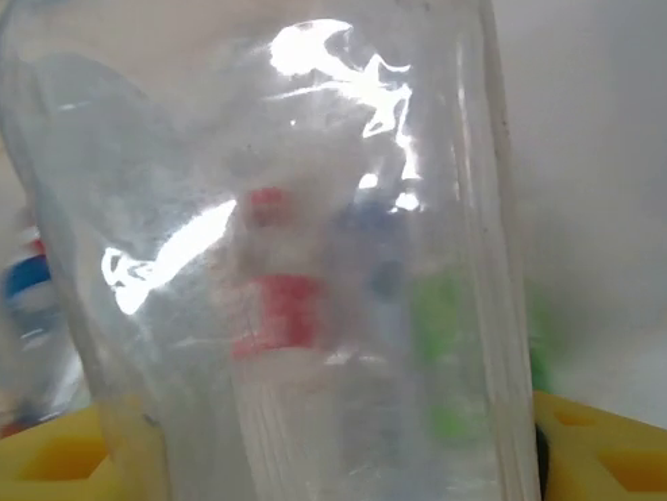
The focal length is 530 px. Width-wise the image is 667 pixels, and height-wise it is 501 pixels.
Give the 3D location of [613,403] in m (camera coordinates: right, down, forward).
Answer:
(0.129, 0.070, 0.241)

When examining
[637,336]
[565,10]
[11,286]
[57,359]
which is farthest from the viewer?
[11,286]

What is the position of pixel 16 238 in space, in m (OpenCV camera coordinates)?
(-0.378, -0.015, 0.647)

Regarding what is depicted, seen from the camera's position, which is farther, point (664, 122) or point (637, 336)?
point (664, 122)

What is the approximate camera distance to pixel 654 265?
254 millimetres

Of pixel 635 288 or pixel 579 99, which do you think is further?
pixel 579 99

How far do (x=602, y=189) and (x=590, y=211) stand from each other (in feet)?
0.05

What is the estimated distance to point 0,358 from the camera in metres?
0.55

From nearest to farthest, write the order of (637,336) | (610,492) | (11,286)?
(610,492)
(637,336)
(11,286)

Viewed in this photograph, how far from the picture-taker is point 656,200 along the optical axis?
0.868ft

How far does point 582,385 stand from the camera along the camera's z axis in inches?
9.88

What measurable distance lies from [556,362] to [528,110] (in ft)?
0.53

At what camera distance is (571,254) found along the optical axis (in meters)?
0.28

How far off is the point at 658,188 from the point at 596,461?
25.2 cm

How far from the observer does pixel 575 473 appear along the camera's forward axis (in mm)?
62

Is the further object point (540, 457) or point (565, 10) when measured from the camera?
point (565, 10)

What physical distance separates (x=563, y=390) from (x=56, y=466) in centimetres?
24.1

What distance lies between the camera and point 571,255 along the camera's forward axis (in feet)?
0.91

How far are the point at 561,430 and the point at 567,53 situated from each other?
322 mm

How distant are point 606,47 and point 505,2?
0.09 metres

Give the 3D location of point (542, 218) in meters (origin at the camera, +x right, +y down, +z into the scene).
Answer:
(0.119, -0.018, 0.296)

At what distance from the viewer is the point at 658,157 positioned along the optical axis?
27.3 cm

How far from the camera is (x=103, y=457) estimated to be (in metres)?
0.07
